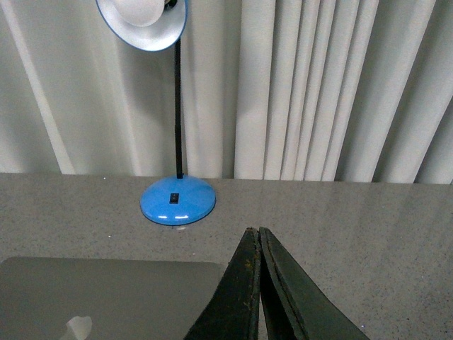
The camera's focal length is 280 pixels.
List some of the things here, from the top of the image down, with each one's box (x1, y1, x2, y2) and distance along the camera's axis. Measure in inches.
1. white curtain: [0, 0, 453, 183]; 21.2 in
2. blue desk lamp: [96, 0, 216, 226]; 14.2 in

